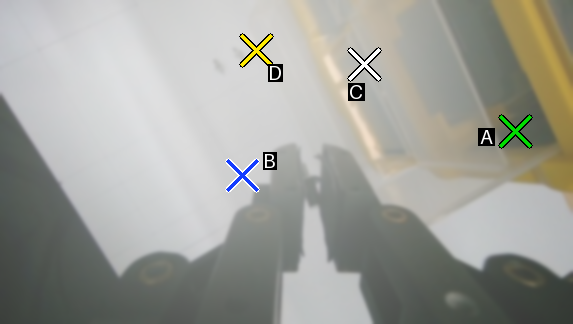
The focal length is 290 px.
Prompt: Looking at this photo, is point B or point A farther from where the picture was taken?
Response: Point B

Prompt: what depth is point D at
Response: 31.3 centimetres

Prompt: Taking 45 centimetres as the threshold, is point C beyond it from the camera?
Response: No

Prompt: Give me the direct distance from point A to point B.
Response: 23.2 centimetres

